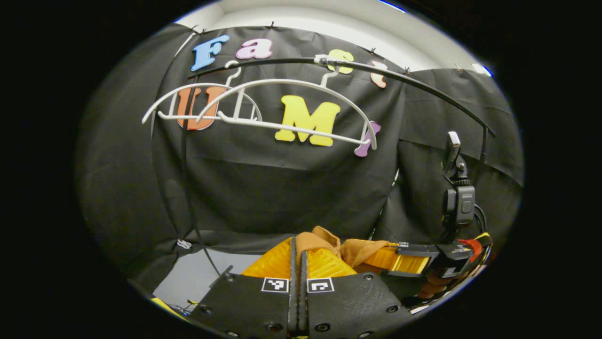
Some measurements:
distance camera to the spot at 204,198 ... 77.6 centimeters
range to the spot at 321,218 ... 97.7 centimeters
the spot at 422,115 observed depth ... 65.6 centimeters
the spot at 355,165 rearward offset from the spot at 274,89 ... 22.5 centimeters
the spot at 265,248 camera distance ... 100.0 centimeters
